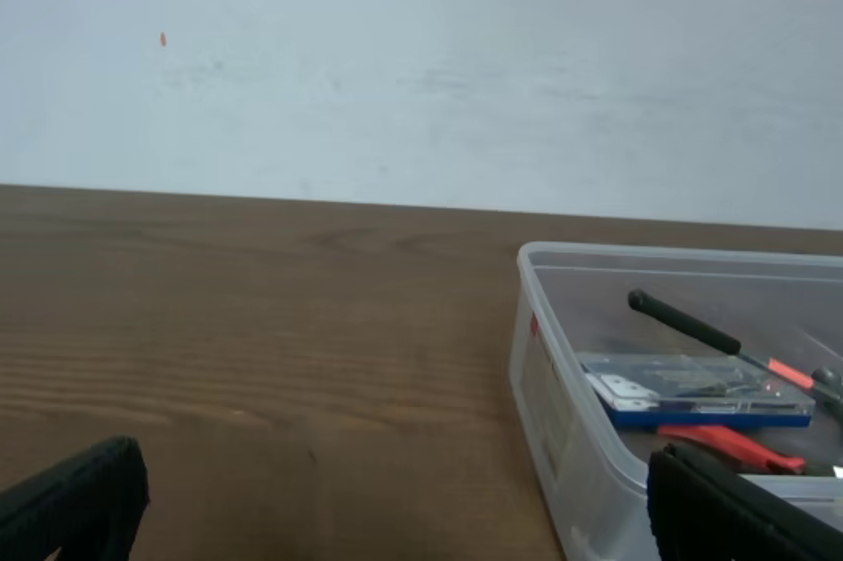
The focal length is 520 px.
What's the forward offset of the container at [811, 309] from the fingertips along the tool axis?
25.4 cm from the fingertips.
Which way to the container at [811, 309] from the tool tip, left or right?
Pretty sure it's right.
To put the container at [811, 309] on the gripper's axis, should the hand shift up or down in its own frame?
Shift down.
